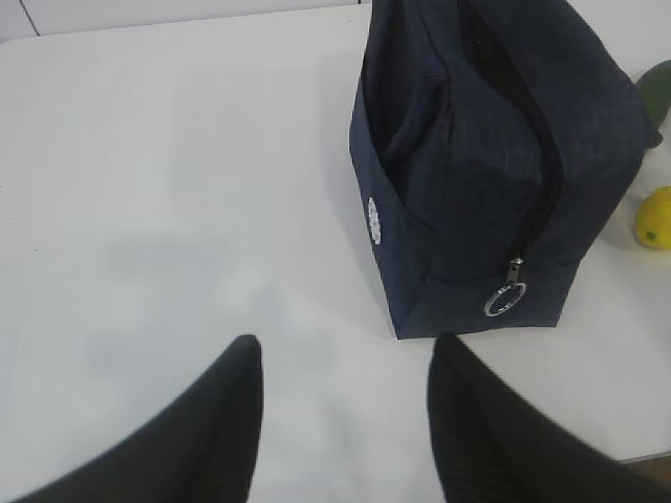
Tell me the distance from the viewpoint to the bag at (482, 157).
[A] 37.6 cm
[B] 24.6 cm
[B] 24.6 cm
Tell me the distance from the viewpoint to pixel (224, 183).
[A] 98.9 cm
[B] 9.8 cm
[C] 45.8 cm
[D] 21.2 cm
[C] 45.8 cm
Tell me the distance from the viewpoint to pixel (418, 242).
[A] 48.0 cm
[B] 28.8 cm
[B] 28.8 cm
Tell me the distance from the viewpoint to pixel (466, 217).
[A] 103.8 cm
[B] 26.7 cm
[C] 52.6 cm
[B] 26.7 cm
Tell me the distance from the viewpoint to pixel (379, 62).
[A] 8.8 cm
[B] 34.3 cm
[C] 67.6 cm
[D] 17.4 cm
[B] 34.3 cm
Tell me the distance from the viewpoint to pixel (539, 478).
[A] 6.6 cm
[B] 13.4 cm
[A] 6.6 cm
